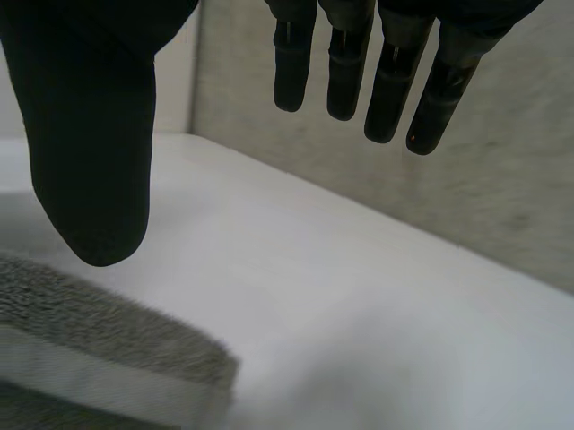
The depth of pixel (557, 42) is 453 millimeters.
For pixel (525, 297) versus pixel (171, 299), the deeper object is pixel (525, 297).
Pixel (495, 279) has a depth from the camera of 487 millimeters.
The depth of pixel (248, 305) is 329 millimeters.
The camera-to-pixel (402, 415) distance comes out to 249 millimeters.
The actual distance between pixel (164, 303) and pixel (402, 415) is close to 209 millimeters.
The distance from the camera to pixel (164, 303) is 310 millimeters.
